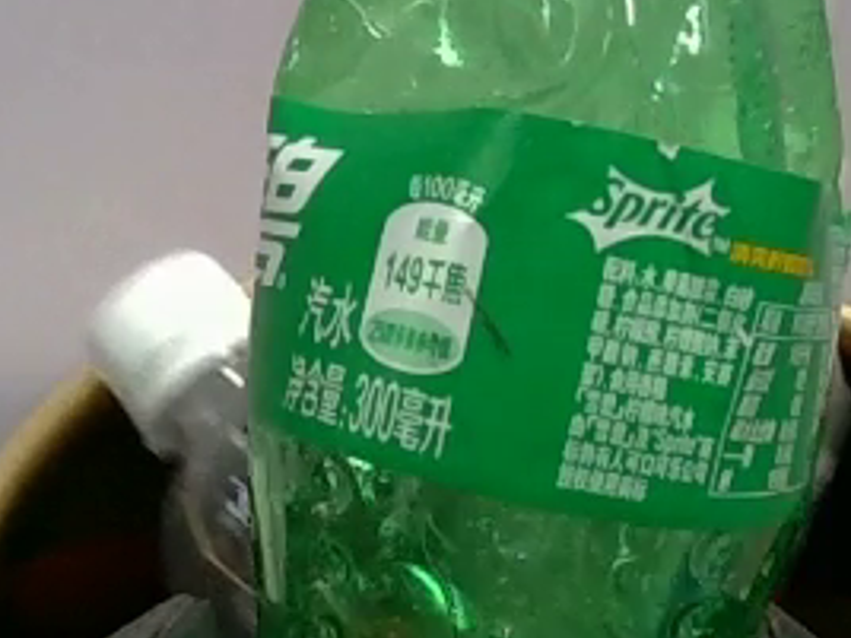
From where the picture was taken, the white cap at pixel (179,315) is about 21.6 centimetres away.
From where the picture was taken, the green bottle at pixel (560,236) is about 11.1 centimetres away.
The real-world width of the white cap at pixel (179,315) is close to 3.0 centimetres.
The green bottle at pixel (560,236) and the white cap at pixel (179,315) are 12.3 centimetres apart.
